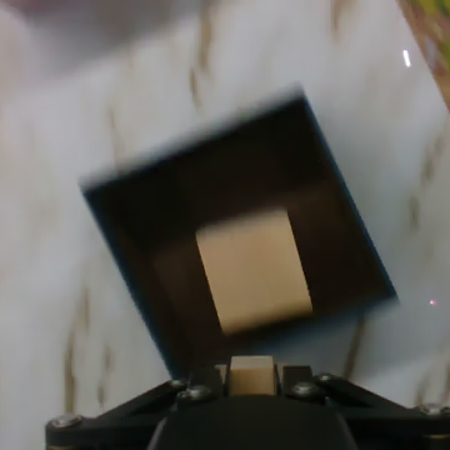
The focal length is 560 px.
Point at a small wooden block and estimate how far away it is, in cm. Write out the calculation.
Pixel: (248, 245)
Edge pixels: (209, 283), (298, 259)
Span in pixels = √((298 - 209)² + (283 - 259)²) = 92 px
Actual span ≈ 5.6 cm
Depth = focal length × actual span / span in pixels = 560 × 5.6 / 92 = 34.1 cm
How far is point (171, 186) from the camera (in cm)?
40.5
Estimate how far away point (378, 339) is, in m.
0.415
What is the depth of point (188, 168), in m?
0.404
